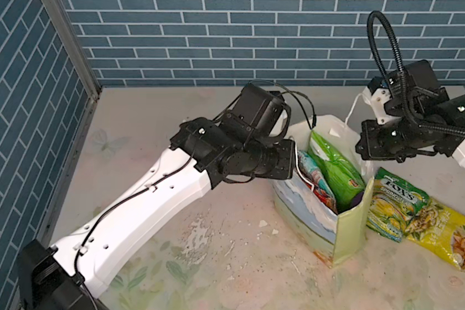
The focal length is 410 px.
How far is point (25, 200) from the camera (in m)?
0.938
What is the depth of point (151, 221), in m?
0.465
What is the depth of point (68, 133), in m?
1.130
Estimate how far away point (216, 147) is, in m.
0.506
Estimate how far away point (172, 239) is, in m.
0.929
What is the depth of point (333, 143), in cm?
86.6
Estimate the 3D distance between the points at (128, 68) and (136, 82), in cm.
6.2
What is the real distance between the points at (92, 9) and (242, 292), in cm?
78.8
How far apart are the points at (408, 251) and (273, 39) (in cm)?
64.1
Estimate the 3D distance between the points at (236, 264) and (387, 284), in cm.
32.8
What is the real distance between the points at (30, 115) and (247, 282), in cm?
63.0
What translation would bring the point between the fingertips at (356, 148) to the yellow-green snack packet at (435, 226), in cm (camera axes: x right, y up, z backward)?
20.1, -18.2, -12.4
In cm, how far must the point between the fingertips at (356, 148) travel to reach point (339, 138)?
6.3
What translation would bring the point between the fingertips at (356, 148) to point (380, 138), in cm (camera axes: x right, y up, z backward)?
1.7, 2.4, 10.5
